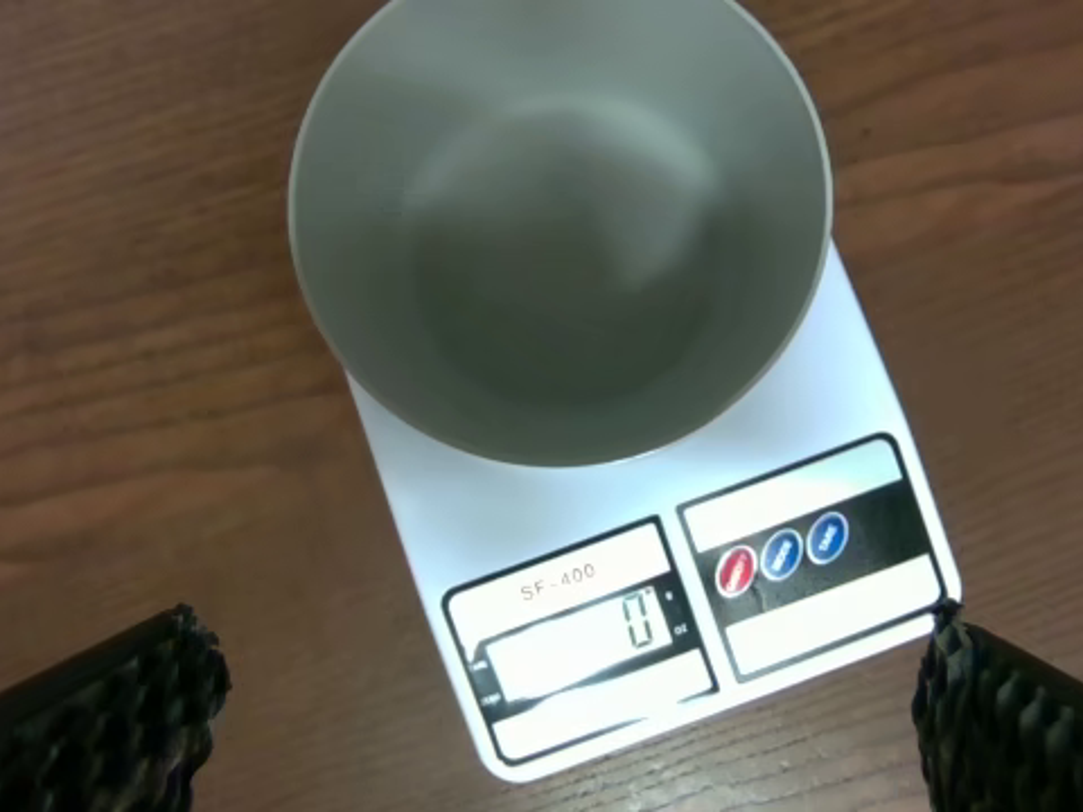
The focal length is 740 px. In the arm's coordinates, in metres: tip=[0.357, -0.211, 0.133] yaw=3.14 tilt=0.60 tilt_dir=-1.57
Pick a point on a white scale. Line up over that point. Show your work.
White scale: at (650, 585)
Going straight down, the gripper lands at: (572, 582)
Offset right in the picture ≈ 0.023 m
Offset up in the picture ≈ -0.001 m
Picture right, in the arm's axes = (cos(yaw), sin(yaw)) = (cos(3.14), sin(3.14)) = (-1.000, 0.002)
Picture up, in the arm's axes = (-sin(yaw), cos(yaw)) = (-0.002, -1.000)
Move = offset right × picture right + offset up × picture up = 0.023 × (-1.000, 0.002) + (-0.001) × (-0.002, -1.000) = (-0.023, 0.001) m
Target = tip + move = (0.357, -0.211) + (-0.023, 0.001) = (0.334, -0.210) m
Length of the move = √((-0.023)² + 0.001²) = 0.023 m
Lined up before the move (within 0.02 m)? 0.023 ≥ 0.02, so no
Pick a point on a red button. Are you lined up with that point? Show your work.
Red button: at (736, 562)
Going straight down, the gripper lands at: (572, 582)
Offset right in the picture ≈ 0.048 m
Offset up in the picture ≈ 0.006 m
Picture right, in the arm's axes = (cos(yaw), sin(yaw)) = (cos(3.14), sin(3.14)) = (-1.000, 0.002)
Picture up, in the arm's axes = (-sin(yaw), cos(yaw)) = (-0.002, -1.000)
Move = offset right × picture right + offset up × picture up = 0.048 × (-1.000, 0.002) + 0.006 × (-0.002, -1.000) = (-0.048, -0.006) m
Target = tip + move = (0.357, -0.211) + (-0.048, -0.006) = (0.309, -0.217) m
Length of the move = √((-0.048)² + (-0.006)²) = 0.048 m
Lined up (within 0.02 m)? 0.048 ≥ 0.02, so no
